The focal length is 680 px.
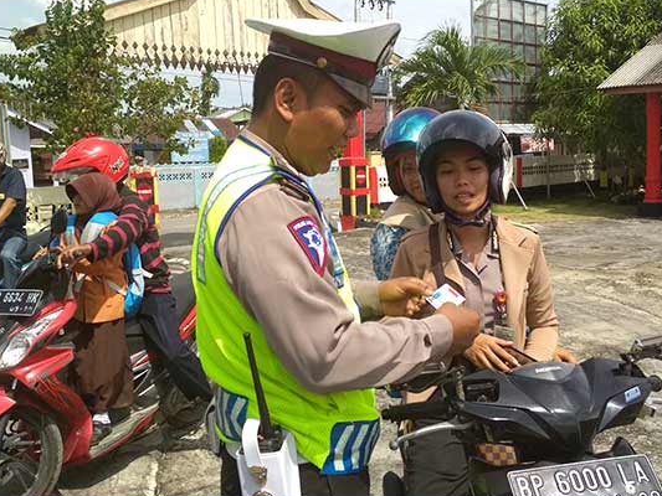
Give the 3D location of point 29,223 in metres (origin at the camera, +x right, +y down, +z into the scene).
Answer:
(-4.92, -0.39, 11.19)

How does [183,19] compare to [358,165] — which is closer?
[183,19]

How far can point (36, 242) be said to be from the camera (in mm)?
5825

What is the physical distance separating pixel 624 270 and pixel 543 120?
11.0m

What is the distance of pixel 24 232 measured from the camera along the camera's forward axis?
21.1 ft

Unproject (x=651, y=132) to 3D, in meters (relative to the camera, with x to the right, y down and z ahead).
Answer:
(6.54, -2.37, 13.69)

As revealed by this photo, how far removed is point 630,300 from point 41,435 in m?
5.60

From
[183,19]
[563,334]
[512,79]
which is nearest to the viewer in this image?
[563,334]

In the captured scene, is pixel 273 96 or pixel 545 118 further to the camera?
pixel 545 118

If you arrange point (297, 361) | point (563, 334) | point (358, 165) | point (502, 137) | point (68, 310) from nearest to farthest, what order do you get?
point (297, 361), point (502, 137), point (68, 310), point (563, 334), point (358, 165)

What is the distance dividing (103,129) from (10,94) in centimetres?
119

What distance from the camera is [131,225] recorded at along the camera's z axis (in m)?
3.43

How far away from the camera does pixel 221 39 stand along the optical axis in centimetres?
936

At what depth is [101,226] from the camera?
3406 mm

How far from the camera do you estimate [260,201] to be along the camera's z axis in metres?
1.32

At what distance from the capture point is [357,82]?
1.46m

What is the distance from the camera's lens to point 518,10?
22223 millimetres

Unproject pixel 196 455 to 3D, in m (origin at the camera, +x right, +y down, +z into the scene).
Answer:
(-0.72, 1.12, 3.68)

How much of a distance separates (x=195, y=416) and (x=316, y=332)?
2971mm

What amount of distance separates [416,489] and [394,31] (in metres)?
1.28

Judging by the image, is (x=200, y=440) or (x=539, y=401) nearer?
(x=539, y=401)

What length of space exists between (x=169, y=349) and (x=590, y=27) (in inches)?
645

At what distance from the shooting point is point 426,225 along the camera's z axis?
8.66 ft
